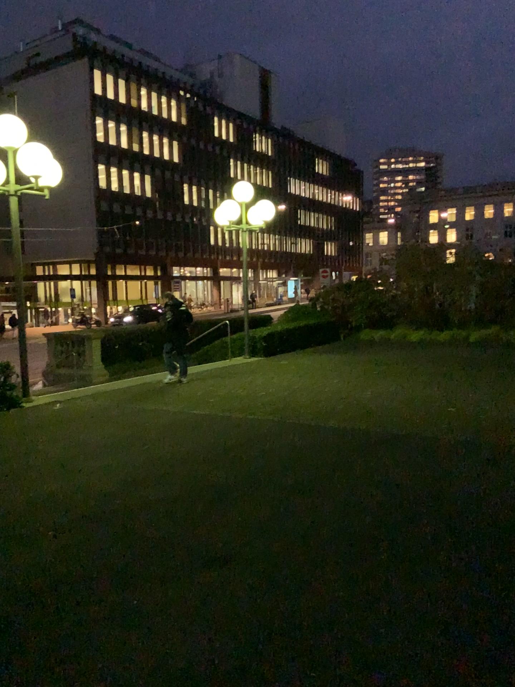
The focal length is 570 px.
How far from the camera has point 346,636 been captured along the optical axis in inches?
103

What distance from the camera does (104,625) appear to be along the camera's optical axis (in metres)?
2.76

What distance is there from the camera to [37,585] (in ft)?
10.3

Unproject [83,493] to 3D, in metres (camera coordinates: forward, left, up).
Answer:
(4.59, 1.40, -1.27)

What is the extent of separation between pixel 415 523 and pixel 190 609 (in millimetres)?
1713

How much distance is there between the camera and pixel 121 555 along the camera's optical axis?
3.48m

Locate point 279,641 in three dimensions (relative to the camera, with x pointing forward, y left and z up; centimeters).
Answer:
(259, -10, -139)

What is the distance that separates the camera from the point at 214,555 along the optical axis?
345cm

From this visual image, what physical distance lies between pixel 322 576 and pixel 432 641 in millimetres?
743

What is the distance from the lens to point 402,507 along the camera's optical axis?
13.5 feet

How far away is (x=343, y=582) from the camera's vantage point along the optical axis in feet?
10.2

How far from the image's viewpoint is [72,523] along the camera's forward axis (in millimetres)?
4008

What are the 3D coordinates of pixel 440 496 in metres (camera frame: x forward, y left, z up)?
(4.30, -1.39, -1.21)

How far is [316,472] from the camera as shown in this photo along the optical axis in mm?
4902
